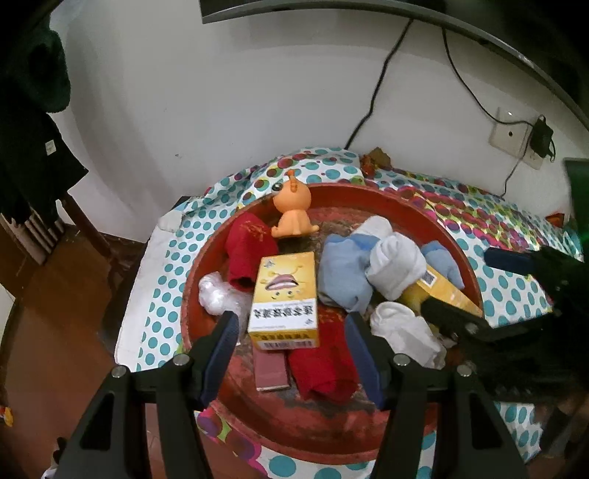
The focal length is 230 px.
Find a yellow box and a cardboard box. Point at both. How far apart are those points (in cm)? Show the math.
Yellow box: pixel (434, 285), depth: about 18.4 cm
Cardboard box: pixel (283, 318), depth: about 16.3 cm
Offset in the image plane: about 14.5 cm
Depth offset = 18.4 - 16.3 = 2.1 cm
Distance = sqrt(offset in the image plane^2 + depth offset^2) = sqrt(14.5^2 + 2.1^2) = 14.7 cm
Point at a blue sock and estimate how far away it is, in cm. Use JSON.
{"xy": [438, 257], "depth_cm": 21.3}
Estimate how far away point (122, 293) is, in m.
0.434
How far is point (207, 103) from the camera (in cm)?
39.5
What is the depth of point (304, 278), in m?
0.188
